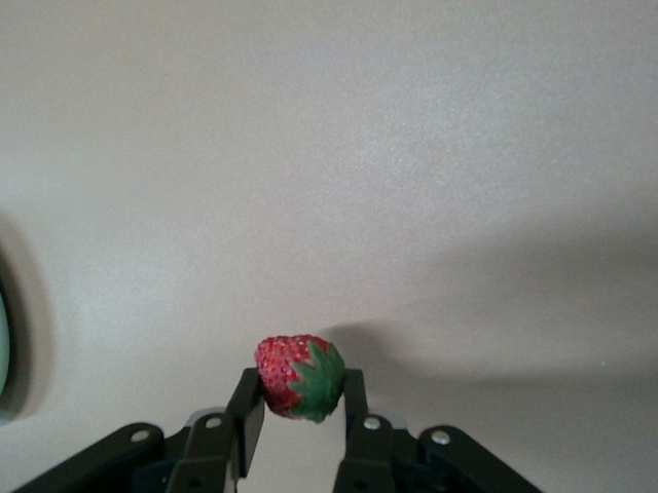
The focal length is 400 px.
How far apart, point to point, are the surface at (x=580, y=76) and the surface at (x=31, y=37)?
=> Roughly 318 mm.
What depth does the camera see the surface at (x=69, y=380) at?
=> The surface at (x=69, y=380) sits about 289 mm away.
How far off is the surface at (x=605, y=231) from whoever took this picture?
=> 137 mm.
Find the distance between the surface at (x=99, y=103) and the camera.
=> 239 mm.
